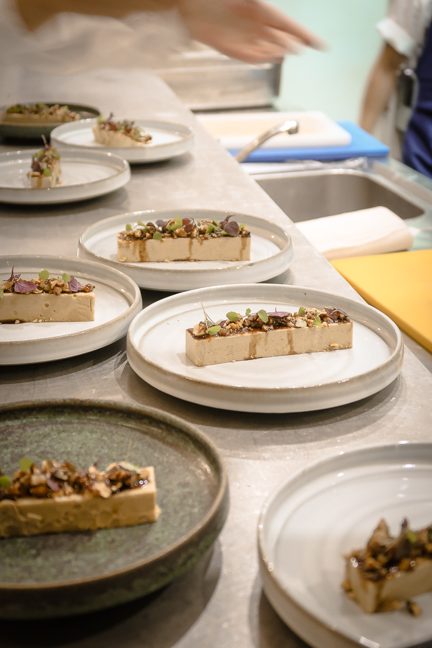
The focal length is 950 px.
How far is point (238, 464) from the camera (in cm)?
69.7
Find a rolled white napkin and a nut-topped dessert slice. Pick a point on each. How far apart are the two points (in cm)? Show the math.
Rolled white napkin: pixel (357, 233), depth: about 125.1 cm
Nut-topped dessert slice: pixel (267, 335), depth: about 77.7 cm
Offset across the image: about 19.4 cm
Depth offset = 125.1 - 77.7 = 47.4 cm
Total distance = sqrt(offset across the image^2 + depth offset^2) = sqrt(19.4^2 + 47.4^2) = 51.2 cm
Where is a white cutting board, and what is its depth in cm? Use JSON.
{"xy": [264, 121], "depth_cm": 185.8}
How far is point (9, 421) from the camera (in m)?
0.708
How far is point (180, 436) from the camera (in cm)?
68.7
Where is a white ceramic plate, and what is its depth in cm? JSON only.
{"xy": [263, 373], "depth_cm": 76.0}
